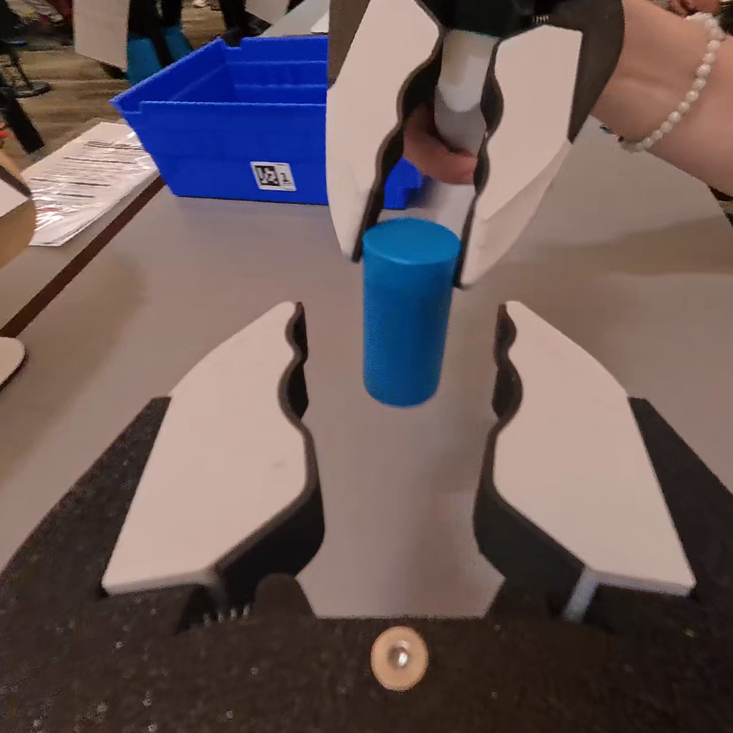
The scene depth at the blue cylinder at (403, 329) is 143 millimeters.
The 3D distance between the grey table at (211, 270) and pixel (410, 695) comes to 417 millimeters.
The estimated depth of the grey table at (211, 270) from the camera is 421 millimeters.
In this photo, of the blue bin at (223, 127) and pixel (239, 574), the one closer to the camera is pixel (239, 574).
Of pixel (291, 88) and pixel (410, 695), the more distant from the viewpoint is pixel (291, 88).
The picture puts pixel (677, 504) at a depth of 67 millimeters.
